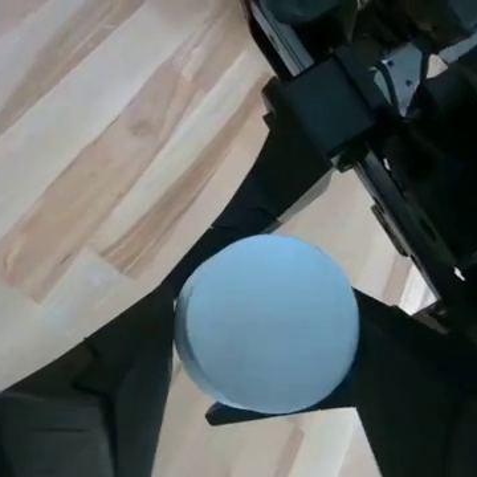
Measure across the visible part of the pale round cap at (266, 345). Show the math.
True size ≈ 3.6 cm
Edge pixels: (266, 235), (266, 412)
Apparent size = 412 - 235 = 177 px
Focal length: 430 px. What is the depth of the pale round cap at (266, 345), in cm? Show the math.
Distance from the camera = focal length * true size / apparent size = 430 * 3.6 / 177 = 8.7 cm
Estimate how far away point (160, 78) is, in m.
0.346
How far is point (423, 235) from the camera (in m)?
0.117
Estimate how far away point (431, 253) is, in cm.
11.9
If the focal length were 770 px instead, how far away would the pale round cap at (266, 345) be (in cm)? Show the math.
Distance from the camera = focal length * true size / apparent size = 770 * 3.6 / 177 = 15.7 cm
